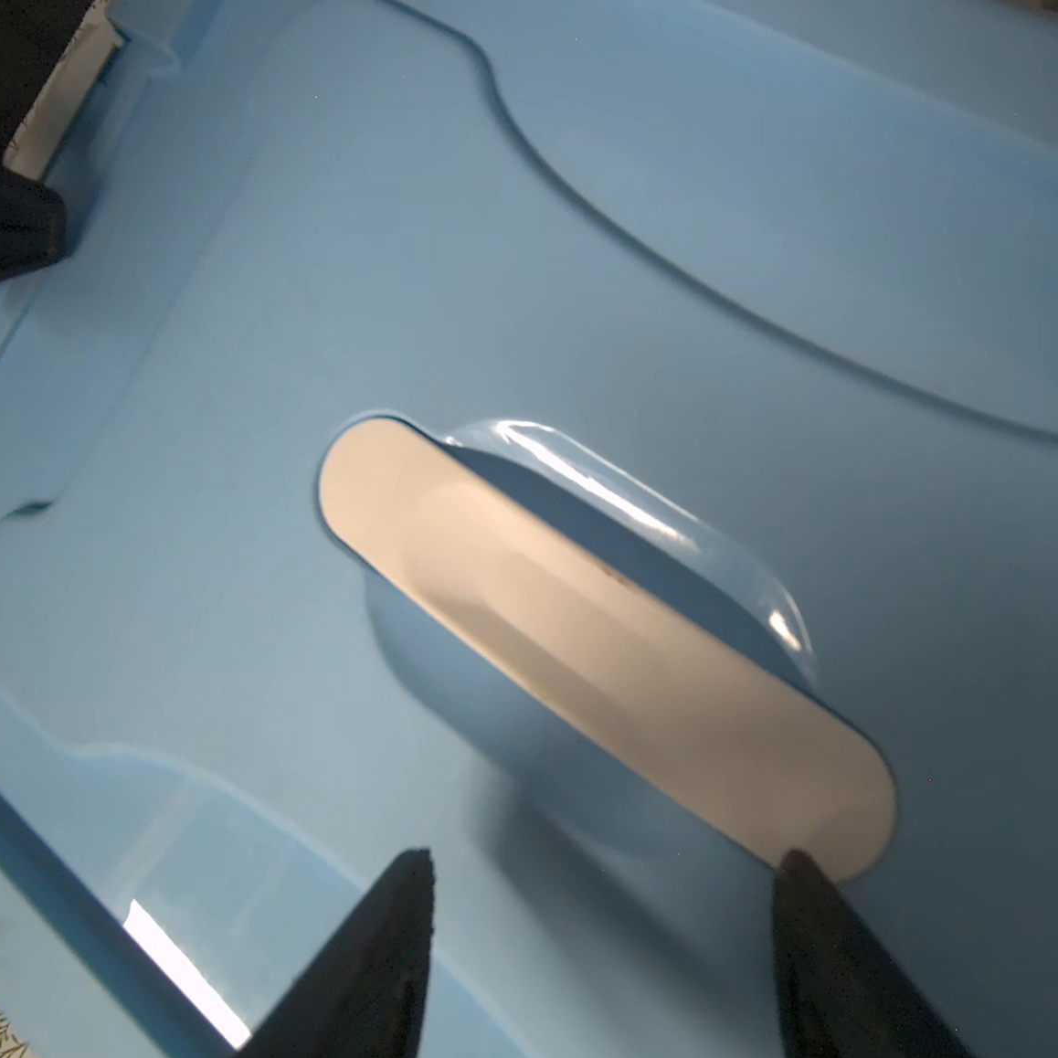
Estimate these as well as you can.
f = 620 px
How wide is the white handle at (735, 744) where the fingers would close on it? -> 2.4 centimetres
